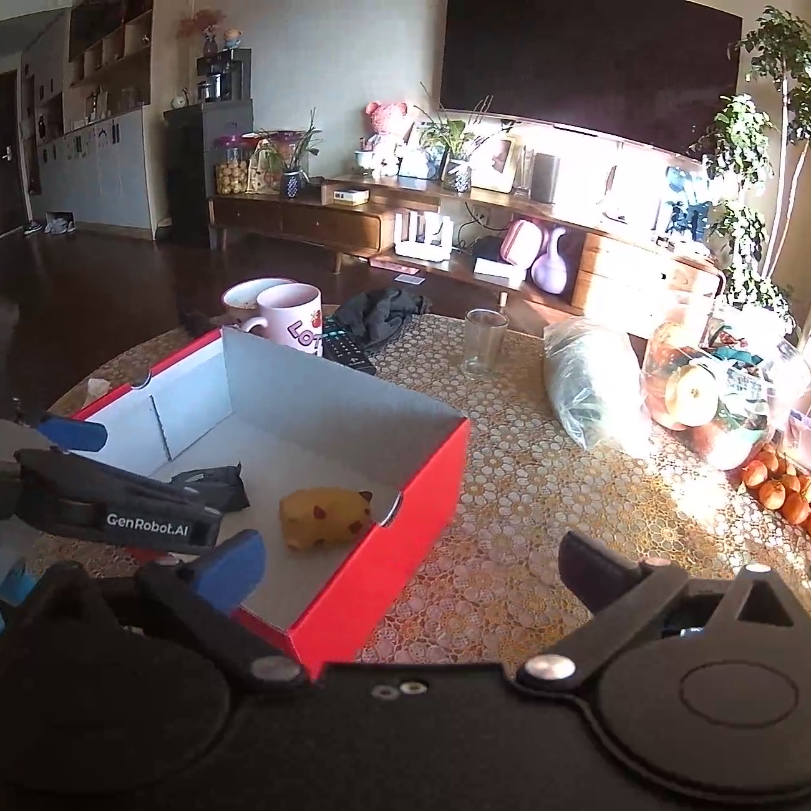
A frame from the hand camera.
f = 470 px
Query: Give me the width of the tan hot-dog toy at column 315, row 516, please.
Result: 4.5 centimeters
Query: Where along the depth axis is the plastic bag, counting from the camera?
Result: 49.2 centimeters
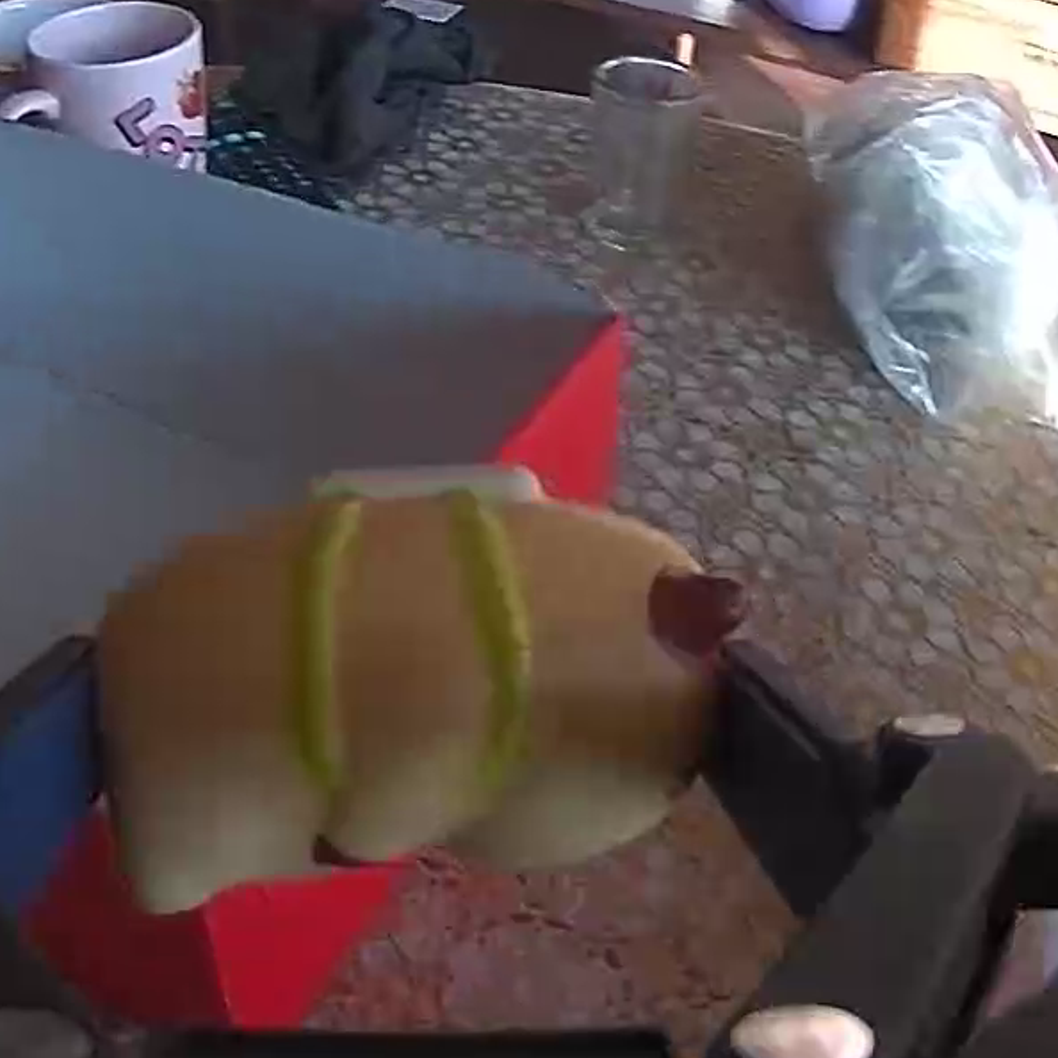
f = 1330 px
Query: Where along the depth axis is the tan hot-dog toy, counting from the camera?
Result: 12.3 centimeters
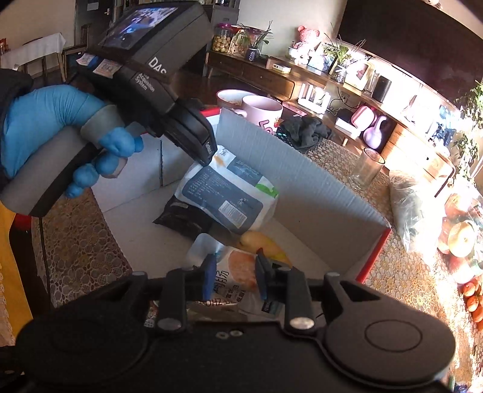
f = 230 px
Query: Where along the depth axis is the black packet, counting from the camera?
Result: 25.8 centimeters
